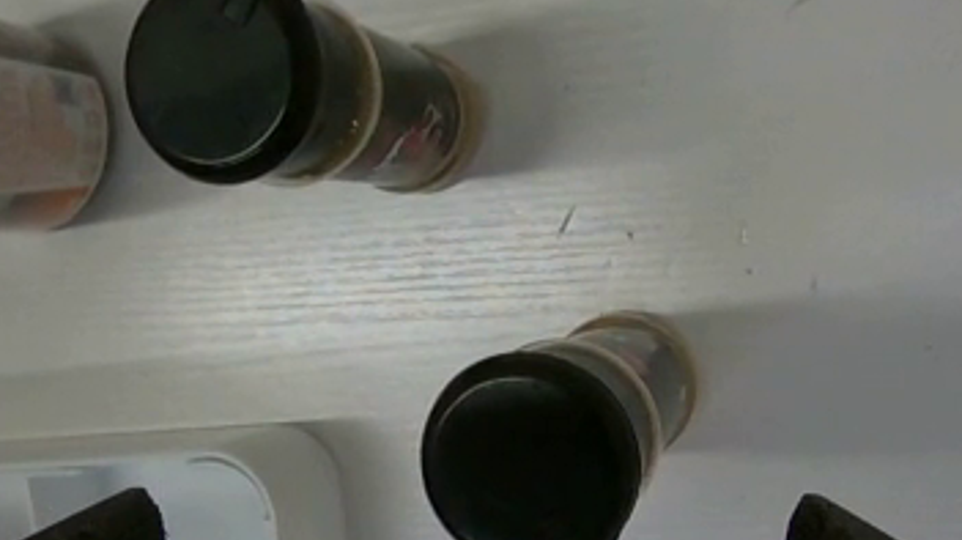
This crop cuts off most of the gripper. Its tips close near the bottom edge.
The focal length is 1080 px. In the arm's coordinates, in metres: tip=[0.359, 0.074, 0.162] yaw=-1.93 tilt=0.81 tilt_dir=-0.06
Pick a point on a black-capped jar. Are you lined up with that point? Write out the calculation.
Black-capped jar: pixel (253, 80)
Spot straight below the gripper: (554, 464)
Gap right in the picture ≈ -0.057 m
Gap up in the picture ≈ 0.068 m
Picture right, in the arm's axes = (cos(yaw), sin(yaw)) = (cos(-1.93), sin(-1.93)) = (-0.352, -0.936)
Picture up, in the arm's axes = (-sin(yaw), cos(yaw)) = (0.936, -0.352)
Move = gap right * picture right + gap up * picture up = -0.057 * (-0.352, -0.936) + 0.068 * (0.936, -0.352) = (0.084, 0.029) m
New position = tip + move = (0.359, 0.074) + (0.084, 0.029) = (0.443, 0.103) m
Length of the move = sqrt(0.084^2 + 0.029^2) = 0.089 m
Lined up (within 0.02 m)? 0.089 >= 0.02, so no
